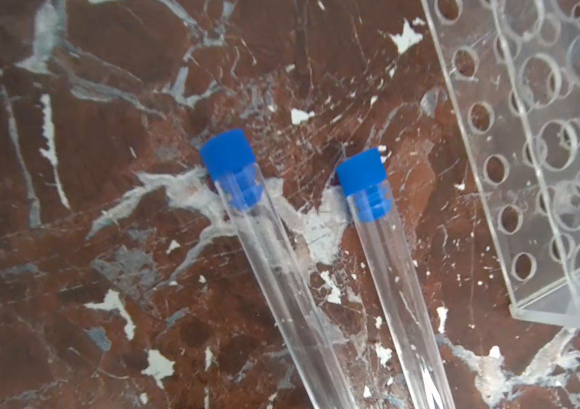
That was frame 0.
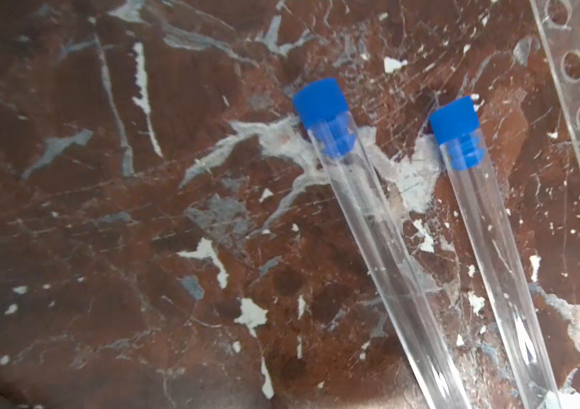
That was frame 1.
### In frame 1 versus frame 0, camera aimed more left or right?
left

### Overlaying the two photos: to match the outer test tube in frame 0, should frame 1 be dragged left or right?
left

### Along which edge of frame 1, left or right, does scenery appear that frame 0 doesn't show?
left

